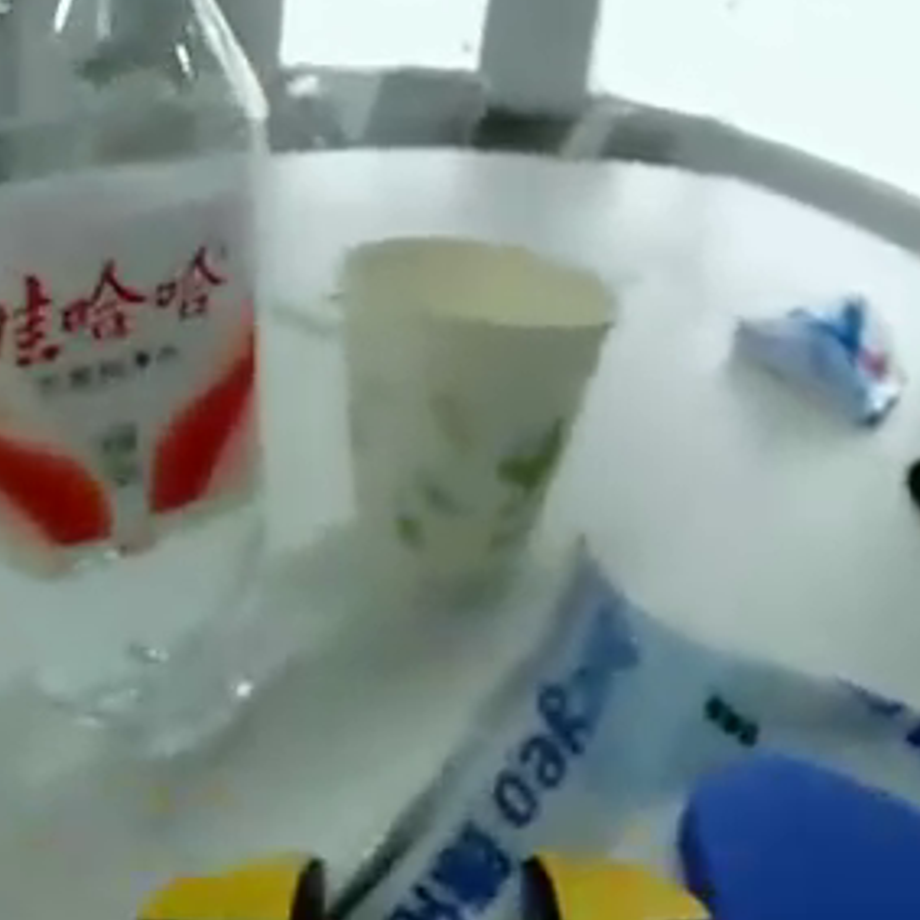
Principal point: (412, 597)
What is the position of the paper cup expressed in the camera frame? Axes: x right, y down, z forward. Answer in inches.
(0.4, -1.8, 5.3)
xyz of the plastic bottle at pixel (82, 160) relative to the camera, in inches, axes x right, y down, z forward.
(-1.6, -1.9, 2.5)
